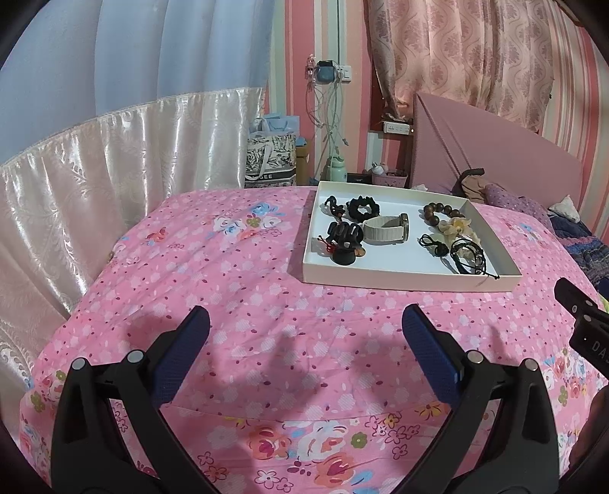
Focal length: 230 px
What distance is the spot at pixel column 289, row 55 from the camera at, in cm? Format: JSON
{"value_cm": 91.8}

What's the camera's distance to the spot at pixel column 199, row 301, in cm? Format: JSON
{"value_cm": 25.3}

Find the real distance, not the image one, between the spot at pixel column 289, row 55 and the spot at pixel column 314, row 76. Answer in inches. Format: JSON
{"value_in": 7.0}

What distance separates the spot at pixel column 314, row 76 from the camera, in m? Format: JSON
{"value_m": 0.979}

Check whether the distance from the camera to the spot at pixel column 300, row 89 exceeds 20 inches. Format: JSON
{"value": true}

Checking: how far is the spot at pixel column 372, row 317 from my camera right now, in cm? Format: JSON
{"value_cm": 24.5}

